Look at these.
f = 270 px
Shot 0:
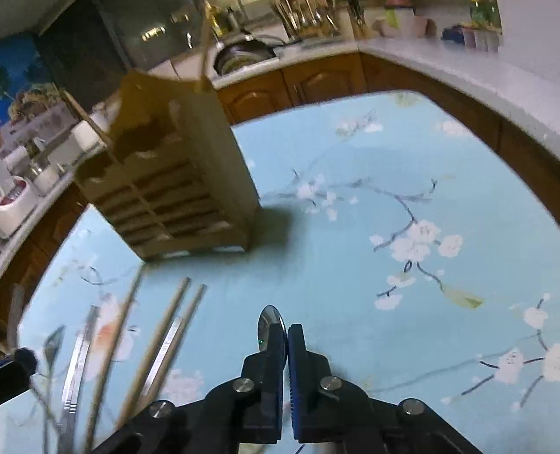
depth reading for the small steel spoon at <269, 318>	128 mm
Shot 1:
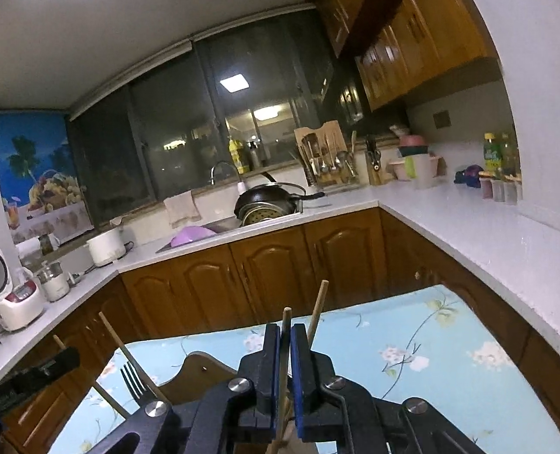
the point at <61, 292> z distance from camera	1068 mm
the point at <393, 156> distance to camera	1520 mm
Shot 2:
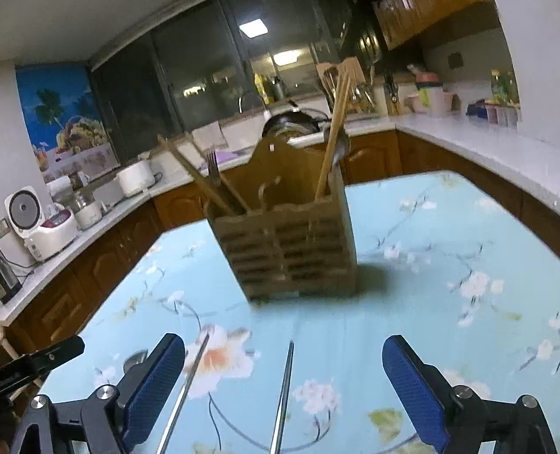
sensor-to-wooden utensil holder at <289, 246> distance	286 mm
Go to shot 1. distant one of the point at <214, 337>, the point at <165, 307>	the point at <165, 307>
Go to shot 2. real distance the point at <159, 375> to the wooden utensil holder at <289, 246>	218 mm
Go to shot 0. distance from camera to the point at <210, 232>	232 mm
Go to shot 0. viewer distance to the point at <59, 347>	225 mm
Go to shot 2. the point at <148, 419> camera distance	62 mm
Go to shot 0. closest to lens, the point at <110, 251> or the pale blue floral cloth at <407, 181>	the pale blue floral cloth at <407, 181>
